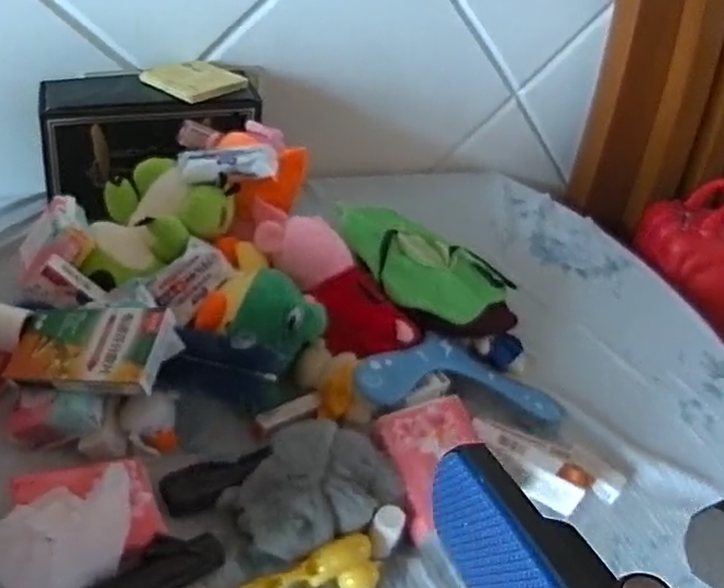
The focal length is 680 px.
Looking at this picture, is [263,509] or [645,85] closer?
[263,509]

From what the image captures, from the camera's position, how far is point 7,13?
73.7 centimetres

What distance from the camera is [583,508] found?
2.126 feet

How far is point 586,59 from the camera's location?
3.762ft

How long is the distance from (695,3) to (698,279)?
1.476 feet

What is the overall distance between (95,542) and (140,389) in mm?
133

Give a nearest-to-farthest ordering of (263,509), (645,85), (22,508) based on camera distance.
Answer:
1. (22,508)
2. (263,509)
3. (645,85)

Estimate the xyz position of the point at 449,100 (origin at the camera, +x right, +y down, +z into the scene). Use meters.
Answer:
(0.156, -0.310, 1.089)

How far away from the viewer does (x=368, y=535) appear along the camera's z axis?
555mm

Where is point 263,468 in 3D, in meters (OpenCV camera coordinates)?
(-0.077, 0.144, 0.546)

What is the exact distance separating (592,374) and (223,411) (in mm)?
453

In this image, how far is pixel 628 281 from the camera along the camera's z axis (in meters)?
0.99

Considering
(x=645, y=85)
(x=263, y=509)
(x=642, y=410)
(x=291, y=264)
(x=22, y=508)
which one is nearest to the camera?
(x=22, y=508)

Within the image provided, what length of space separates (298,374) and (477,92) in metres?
0.65

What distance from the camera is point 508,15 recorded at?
1030 millimetres

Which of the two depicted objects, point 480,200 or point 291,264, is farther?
point 480,200

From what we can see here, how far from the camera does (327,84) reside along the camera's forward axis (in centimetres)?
98.6

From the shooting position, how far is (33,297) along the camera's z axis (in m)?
0.66

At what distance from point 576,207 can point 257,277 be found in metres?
0.78

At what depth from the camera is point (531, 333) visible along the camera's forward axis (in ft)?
2.77

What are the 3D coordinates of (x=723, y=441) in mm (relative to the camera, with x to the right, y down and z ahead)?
(467, 182, 754)

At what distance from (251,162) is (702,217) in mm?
816

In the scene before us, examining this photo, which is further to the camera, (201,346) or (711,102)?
(711,102)
